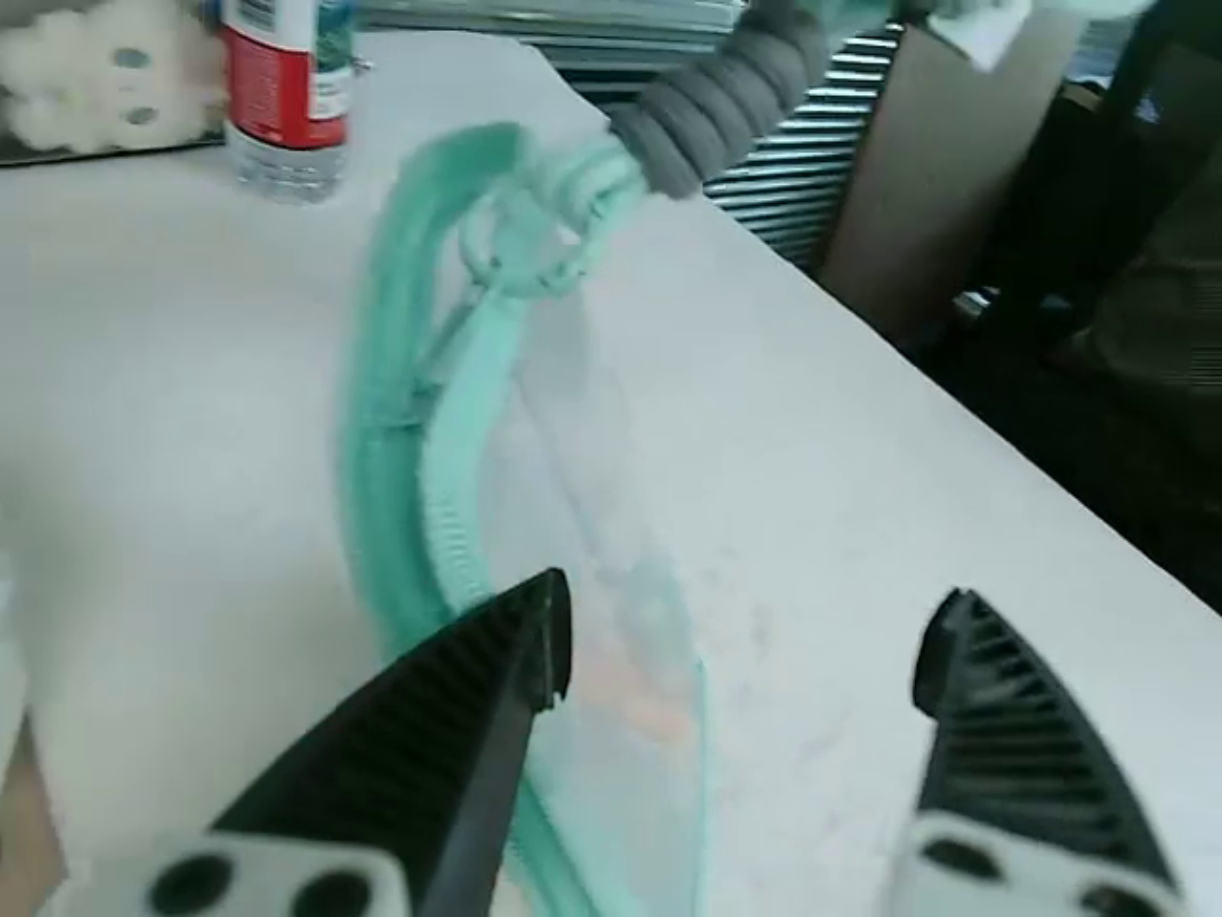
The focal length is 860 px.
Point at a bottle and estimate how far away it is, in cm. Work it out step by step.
Pixel: (287, 86)
Opposite edges: (228, 100), (350, 100)
Span in the image = 350 − 228 = 122 px
Actual span ≈ 5.8 cm
Distance = focal length × actual span ÷ span in the image = 860 × 5.8 ÷ 122 = 40.9 cm
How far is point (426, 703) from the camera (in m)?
0.102
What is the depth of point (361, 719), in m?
0.098
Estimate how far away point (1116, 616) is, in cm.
44.0
